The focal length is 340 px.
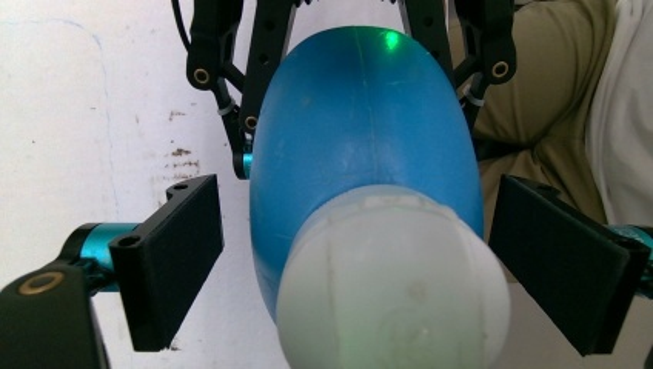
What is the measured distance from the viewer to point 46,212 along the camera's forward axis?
0.969 feet

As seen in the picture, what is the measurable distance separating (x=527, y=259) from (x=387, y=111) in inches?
2.18

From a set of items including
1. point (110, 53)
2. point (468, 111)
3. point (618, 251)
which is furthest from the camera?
point (110, 53)

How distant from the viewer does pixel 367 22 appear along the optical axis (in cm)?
28.8

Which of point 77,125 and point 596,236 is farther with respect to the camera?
point 77,125

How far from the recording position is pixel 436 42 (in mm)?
108

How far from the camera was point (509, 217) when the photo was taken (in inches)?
3.63

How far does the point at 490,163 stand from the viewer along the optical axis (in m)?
0.482

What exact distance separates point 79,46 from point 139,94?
64 millimetres

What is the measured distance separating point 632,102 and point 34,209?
59.7 cm

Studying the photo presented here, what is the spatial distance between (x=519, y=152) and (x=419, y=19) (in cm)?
44.3

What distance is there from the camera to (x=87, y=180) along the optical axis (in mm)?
294

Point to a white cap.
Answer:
[393, 283]

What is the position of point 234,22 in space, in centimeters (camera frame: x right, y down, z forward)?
(-3.3, -5.8, 11.9)

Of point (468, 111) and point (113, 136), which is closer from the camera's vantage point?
point (468, 111)

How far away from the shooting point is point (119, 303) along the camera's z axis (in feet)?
0.991

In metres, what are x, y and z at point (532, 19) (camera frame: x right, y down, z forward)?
(0.254, -0.204, 0.409)

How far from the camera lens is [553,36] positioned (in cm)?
40.2
